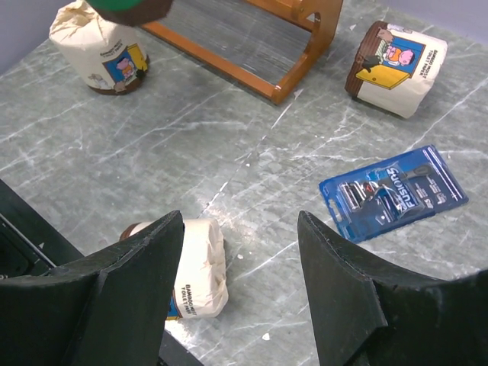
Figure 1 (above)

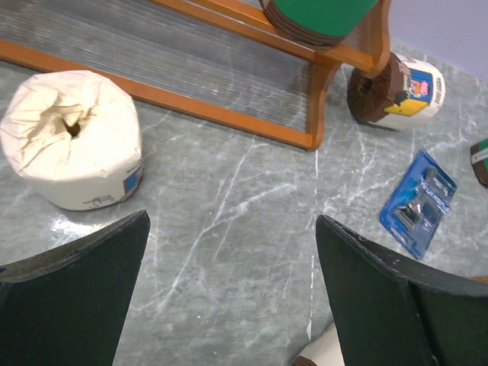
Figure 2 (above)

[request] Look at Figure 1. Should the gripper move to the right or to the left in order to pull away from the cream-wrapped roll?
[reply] left
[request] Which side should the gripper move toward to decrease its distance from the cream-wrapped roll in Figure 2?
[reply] left
